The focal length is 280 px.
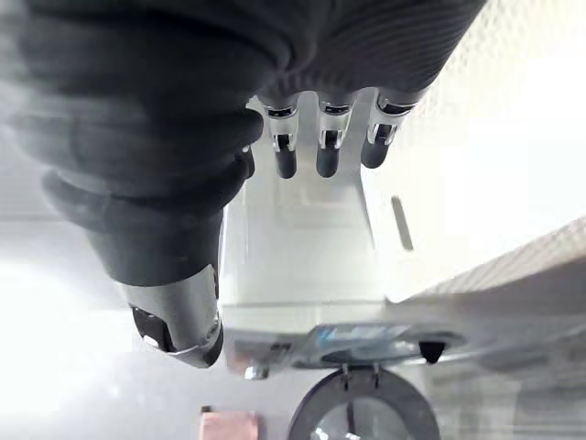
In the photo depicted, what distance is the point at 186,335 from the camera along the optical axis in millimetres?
121

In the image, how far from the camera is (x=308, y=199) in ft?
1.430

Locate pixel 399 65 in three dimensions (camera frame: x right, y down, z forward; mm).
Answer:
(25, -37, 61)

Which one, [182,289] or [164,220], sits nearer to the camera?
[164,220]

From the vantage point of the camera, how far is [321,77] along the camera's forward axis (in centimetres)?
6.4

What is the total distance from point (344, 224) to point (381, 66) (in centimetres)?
36.8

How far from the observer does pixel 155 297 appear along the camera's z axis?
0.296 ft

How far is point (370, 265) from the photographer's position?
0.395 meters

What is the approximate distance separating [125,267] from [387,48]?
79 mm

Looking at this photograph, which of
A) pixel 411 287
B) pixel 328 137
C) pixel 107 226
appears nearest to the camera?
pixel 107 226

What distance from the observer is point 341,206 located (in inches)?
17.14

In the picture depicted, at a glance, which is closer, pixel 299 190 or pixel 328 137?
pixel 328 137

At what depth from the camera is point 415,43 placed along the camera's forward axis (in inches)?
2.19

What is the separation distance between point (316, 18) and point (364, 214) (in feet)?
1.326

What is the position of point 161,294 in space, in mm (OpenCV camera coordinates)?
(-41, 21, 89)

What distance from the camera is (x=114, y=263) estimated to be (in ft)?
0.236

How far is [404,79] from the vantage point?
6.6 centimetres

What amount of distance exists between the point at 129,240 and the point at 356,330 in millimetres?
378

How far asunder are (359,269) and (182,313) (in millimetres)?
321

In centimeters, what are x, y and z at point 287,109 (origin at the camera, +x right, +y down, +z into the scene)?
(0.0, -5.6, 12.8)

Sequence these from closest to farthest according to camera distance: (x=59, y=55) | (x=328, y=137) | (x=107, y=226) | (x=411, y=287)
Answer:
(x=59, y=55) → (x=107, y=226) → (x=328, y=137) → (x=411, y=287)

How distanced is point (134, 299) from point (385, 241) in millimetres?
356
